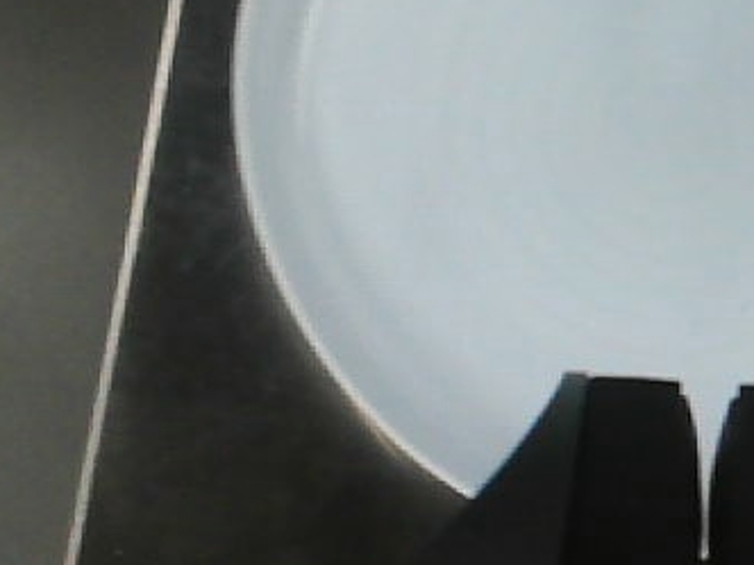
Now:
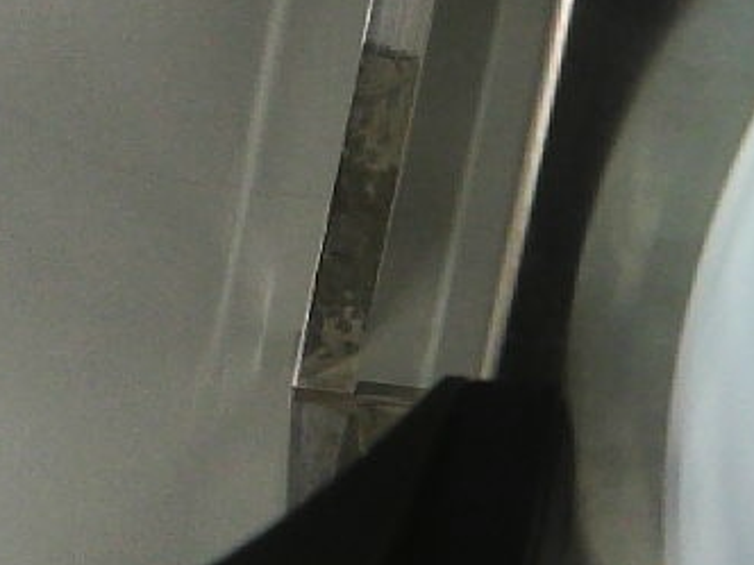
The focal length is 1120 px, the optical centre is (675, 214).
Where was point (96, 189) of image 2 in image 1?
[7, 409]
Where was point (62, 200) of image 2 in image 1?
out of view
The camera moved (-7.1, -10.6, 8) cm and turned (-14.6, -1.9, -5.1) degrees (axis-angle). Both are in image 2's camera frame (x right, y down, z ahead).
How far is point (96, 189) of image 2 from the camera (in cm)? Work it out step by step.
Match in image 1: (7, 409)
Lens distortion: too large to triangulate
Depth by eye ≈ 84.0 cm
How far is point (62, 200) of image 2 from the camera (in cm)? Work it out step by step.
Match in image 1: out of view, so can't triangulate
Depth by eye ≈ 83.4 cm
